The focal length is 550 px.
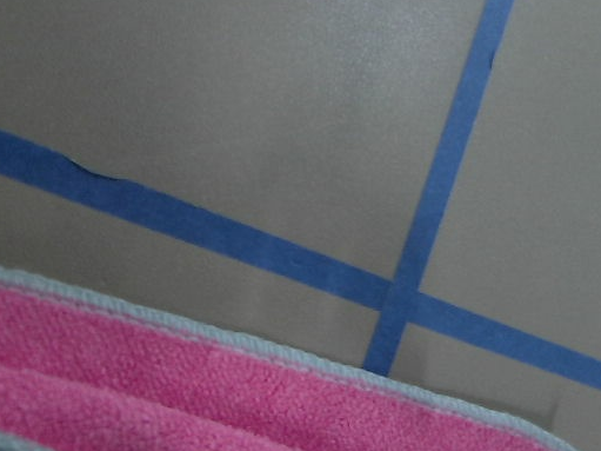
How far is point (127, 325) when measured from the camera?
0.143 metres

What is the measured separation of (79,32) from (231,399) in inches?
4.13

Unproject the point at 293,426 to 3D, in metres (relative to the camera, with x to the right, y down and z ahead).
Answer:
(-0.002, 0.058, 0.159)

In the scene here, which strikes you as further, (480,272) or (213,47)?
(480,272)

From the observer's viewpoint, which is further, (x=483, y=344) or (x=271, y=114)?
(x=483, y=344)

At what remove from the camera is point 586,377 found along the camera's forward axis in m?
0.198

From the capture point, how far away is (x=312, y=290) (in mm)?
162

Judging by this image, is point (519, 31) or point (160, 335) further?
point (519, 31)

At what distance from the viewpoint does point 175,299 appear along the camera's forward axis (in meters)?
0.150

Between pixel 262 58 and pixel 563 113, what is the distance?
0.108 m

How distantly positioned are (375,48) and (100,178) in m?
0.088

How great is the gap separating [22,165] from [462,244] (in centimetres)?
13.0

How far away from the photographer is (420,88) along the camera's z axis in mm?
170

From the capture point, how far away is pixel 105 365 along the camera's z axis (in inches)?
5.55

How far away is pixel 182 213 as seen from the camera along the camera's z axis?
149 mm

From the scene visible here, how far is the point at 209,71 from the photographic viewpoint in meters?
0.149

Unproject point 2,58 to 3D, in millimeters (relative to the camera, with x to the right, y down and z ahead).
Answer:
(-73, -41, 133)

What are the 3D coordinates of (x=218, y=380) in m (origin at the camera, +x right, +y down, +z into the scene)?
(-0.022, 0.042, 0.151)

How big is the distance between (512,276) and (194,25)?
0.422 ft

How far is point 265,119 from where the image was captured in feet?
0.507

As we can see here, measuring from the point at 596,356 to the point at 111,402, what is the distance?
167 millimetres
